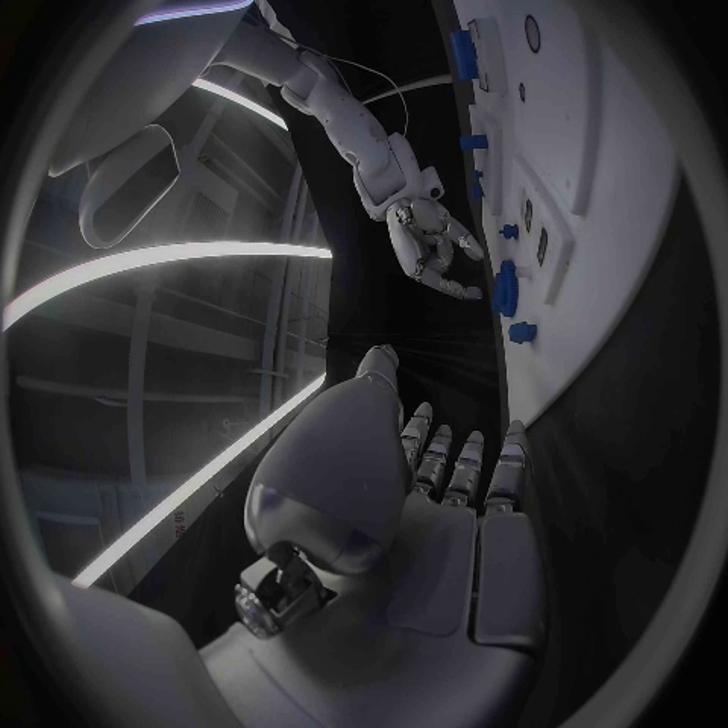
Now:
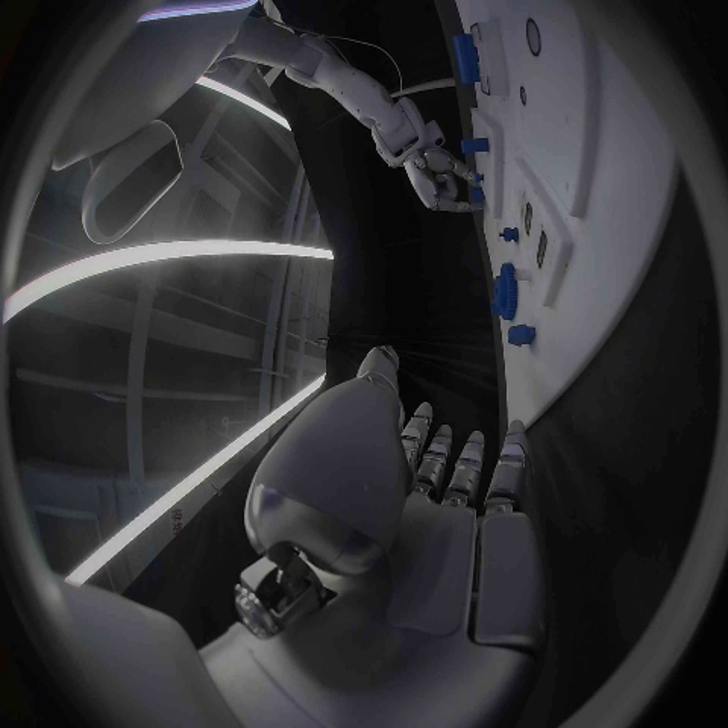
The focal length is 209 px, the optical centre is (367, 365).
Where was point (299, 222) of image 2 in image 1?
[297, 221]
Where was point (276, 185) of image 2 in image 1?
[274, 185]
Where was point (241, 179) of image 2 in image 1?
[239, 180]
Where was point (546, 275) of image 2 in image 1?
[547, 272]
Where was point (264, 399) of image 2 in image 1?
[265, 400]
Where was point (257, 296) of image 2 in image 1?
[256, 297]
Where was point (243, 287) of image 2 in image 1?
[242, 288]
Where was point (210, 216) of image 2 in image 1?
[208, 217]
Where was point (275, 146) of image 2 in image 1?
[272, 146]
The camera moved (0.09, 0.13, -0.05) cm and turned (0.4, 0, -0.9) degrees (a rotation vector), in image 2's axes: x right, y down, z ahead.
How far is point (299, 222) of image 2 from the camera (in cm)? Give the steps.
In image 1: (297, 221)
Lens distortion: too large to triangulate
Depth ~ 263.2 cm
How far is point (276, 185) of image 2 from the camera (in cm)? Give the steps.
In image 1: (274, 185)
Lens distortion: too large to triangulate
Depth ~ 228.8 cm
